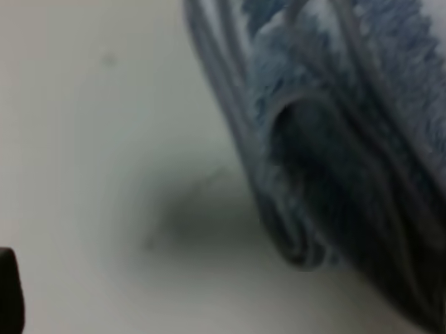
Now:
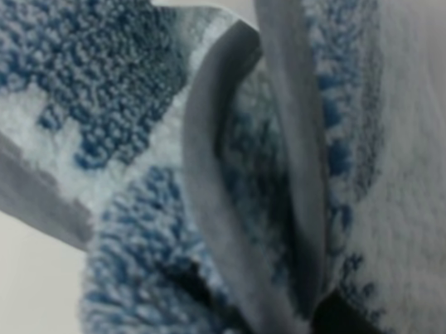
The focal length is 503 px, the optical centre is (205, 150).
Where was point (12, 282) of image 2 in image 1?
[75, 145]
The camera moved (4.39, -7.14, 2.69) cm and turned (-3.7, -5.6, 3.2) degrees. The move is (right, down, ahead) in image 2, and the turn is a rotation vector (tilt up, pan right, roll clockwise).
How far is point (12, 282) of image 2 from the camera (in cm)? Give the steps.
Match in image 1: (75, 145)
Lens distortion: small
Without the rotation = (75, 145) rotated by (3.7, 5.6, -3.2) degrees = (125, 119)
Disparity in y = 119 - 282 = -163 px
Pixels from centre = 119 - 150 = -31 px
Depth = (focal length × move down - pixels from centre × move ahead) / disparity = (503 × (-7.14) - (-31) × 2.69) / (-163) = (-3591.42 - (-83.39)) / (-163) = -3508.03 / (-163) = 21.5 cm
